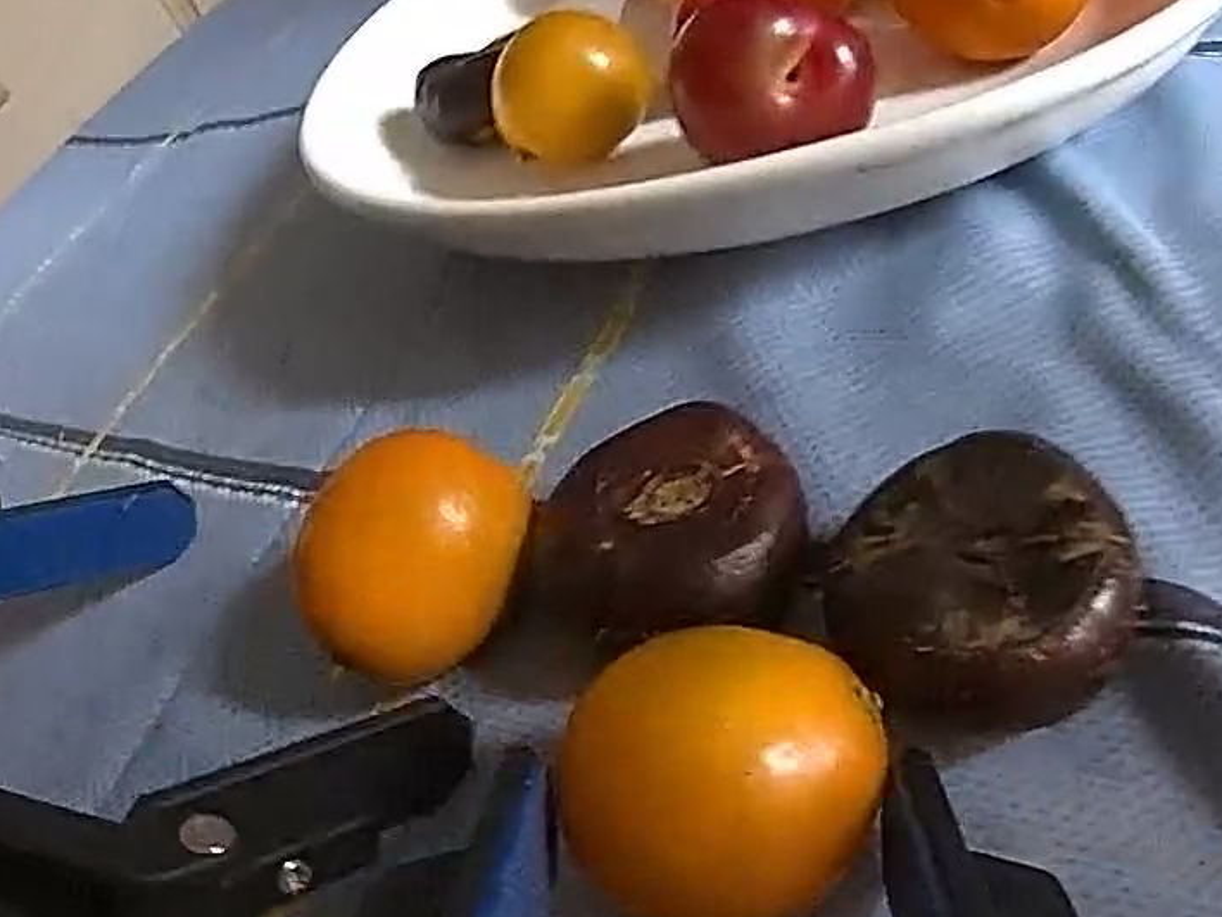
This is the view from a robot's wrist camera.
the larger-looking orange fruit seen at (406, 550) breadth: 4 cm
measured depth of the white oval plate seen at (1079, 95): 17 cm
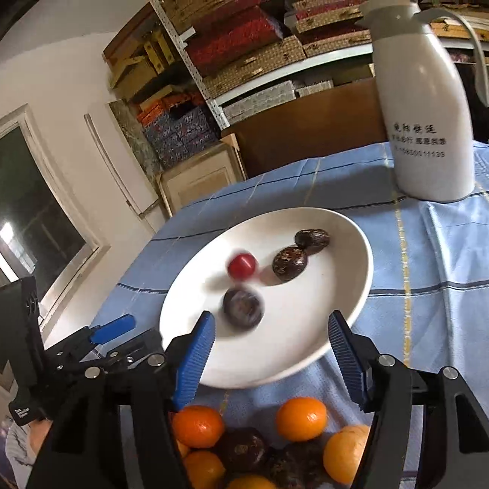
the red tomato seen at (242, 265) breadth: 4 cm
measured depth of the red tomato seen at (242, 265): 28 cm
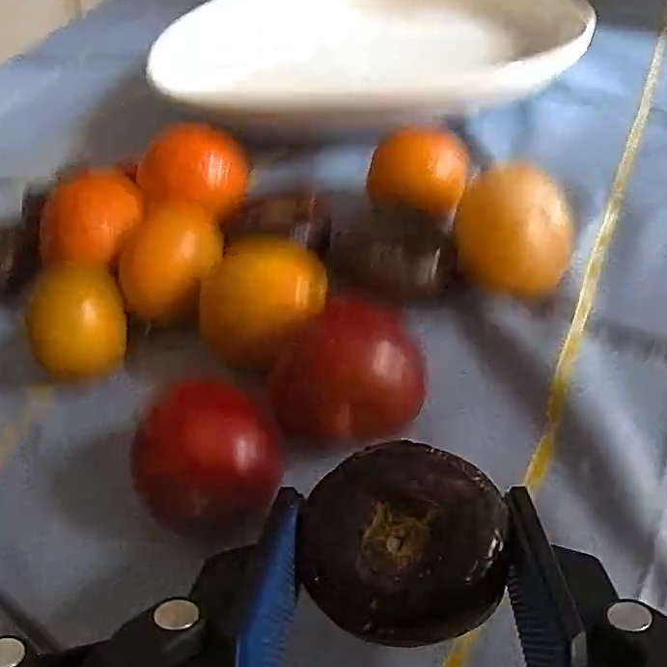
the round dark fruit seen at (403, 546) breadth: 4 cm
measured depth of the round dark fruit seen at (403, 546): 10 cm
